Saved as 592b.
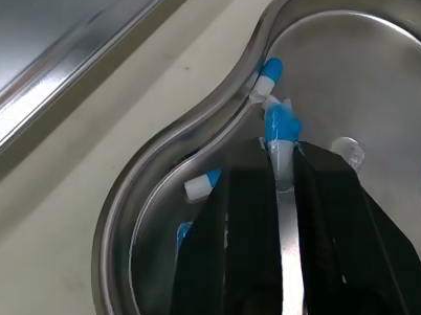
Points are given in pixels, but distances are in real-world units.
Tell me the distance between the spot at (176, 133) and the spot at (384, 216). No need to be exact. 8 cm.
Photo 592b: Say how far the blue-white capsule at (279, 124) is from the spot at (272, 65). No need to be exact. 7 cm.
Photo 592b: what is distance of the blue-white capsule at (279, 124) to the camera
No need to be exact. 10 cm.
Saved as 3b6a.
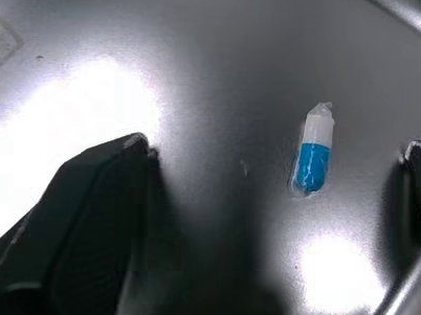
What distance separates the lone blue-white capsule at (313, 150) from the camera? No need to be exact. 10 cm.
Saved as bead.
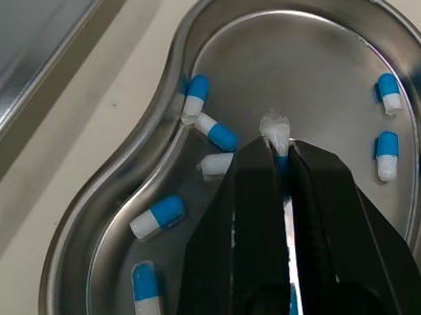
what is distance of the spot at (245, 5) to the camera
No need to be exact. 18 cm.
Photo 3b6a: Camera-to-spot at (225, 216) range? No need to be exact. 10 cm.
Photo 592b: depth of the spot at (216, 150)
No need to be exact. 16 cm.
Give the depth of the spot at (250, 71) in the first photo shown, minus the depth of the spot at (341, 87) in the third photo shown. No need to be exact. -3 cm.
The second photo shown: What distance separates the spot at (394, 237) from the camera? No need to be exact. 10 cm.
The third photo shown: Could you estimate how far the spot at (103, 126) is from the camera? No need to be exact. 17 cm.
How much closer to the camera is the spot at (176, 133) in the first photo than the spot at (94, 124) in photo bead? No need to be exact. 3 cm.
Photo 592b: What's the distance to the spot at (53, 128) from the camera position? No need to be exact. 16 cm.
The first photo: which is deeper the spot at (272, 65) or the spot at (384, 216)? The spot at (272, 65).
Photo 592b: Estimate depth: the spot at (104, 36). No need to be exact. 15 cm.
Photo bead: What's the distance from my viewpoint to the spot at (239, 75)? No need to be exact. 18 cm.
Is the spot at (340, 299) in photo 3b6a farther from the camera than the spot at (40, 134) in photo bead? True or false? False.
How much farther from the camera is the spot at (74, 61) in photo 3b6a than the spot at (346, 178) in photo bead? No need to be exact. 4 cm.
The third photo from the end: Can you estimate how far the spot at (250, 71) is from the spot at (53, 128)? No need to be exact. 8 cm.
